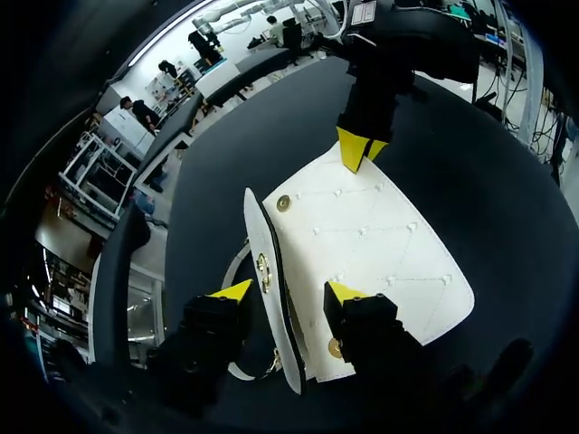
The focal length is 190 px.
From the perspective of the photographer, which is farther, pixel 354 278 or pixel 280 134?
pixel 280 134

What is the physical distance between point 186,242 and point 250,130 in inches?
12.27

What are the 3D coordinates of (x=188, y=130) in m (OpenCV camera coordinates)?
(-0.722, -0.610, 1.143)

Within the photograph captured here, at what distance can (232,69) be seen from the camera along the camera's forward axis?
1111mm

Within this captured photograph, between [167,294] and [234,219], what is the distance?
215 millimetres

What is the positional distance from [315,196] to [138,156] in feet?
15.87

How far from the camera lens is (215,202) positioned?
1.175ft

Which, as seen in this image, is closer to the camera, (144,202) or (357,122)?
(357,122)

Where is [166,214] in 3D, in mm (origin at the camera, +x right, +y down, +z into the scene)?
(-1780, -12, 2387)

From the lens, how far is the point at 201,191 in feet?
1.36

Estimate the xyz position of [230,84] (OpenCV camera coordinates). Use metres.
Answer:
(-0.431, -0.960, 1.116)

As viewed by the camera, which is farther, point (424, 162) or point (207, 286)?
point (207, 286)

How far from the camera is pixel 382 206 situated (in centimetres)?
14.5

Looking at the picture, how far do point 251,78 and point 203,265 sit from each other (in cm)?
138.2

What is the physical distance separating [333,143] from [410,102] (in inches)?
7.21

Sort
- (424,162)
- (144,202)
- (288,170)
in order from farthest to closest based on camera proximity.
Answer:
(144,202), (288,170), (424,162)

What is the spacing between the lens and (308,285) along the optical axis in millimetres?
147

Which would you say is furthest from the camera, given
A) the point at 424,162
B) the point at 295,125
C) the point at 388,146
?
the point at 295,125

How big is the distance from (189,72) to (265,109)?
5330 millimetres

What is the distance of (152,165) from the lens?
118.0cm

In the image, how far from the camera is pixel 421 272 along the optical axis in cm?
10.7

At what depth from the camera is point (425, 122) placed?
22.3 centimetres

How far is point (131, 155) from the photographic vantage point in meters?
3.08
